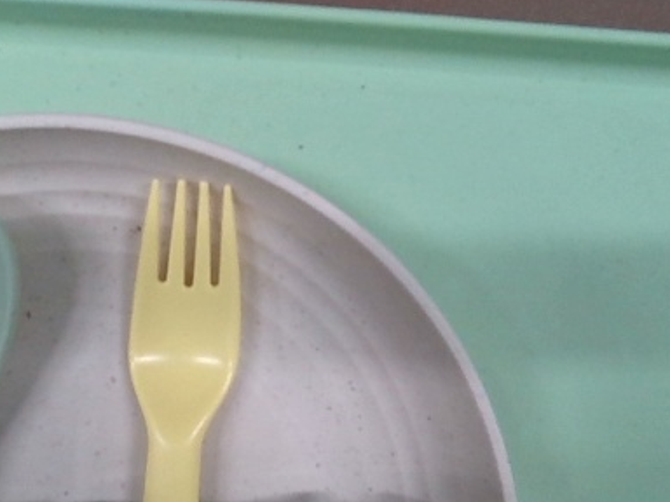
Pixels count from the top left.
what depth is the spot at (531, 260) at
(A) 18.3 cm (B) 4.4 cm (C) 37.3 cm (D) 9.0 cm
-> (A) 18.3 cm
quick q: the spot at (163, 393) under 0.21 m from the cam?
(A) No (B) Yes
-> (B) Yes
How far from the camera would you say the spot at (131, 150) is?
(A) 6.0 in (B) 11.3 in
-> (A) 6.0 in
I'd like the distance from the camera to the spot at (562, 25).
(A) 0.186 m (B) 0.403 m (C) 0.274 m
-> (A) 0.186 m
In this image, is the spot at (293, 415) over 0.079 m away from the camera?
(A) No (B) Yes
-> (B) Yes
